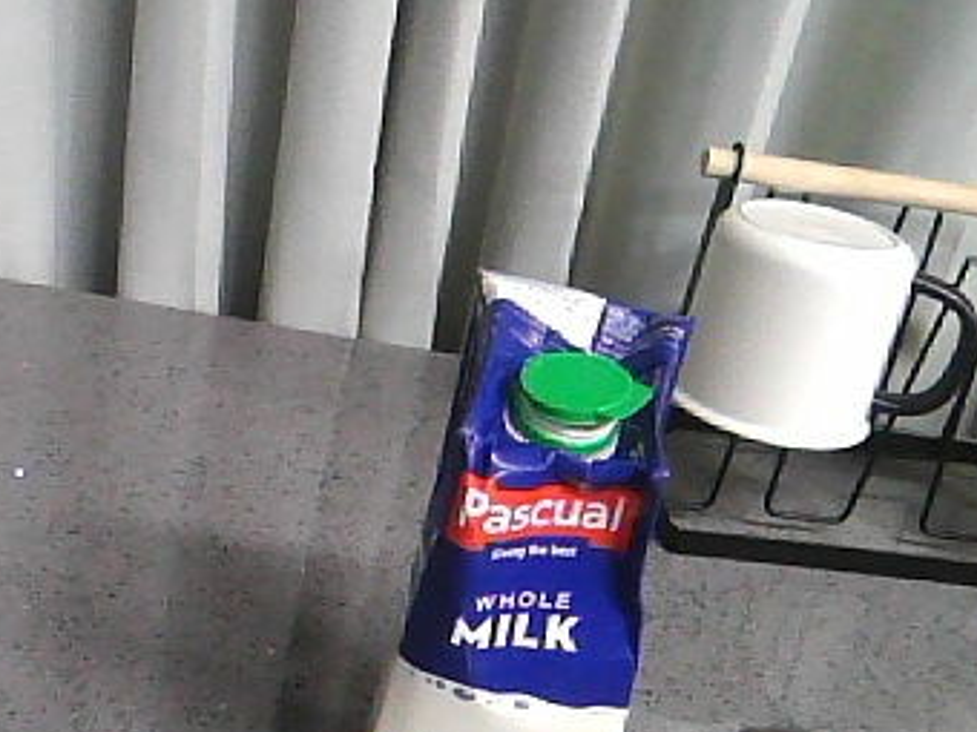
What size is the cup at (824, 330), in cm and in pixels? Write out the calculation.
Actual size ≈ 13.0 cm
Endpoints: (694, 298), (970, 367)
Size in pixels = √((970 - 694)² + (367 - 298)²) = 284 px
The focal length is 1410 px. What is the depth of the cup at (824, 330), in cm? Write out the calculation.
Depth = focal length · actual size / size in pixels = 1410 · 13.0 / 284 = 64.5 cm
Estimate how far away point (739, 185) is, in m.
0.646
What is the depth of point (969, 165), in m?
0.727
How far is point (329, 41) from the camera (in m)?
0.722
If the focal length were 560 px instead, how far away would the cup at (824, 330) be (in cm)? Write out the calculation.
Depth = focal length · actual size / size in pixels = 560 · 13.0 / 284 = 25.6 cm
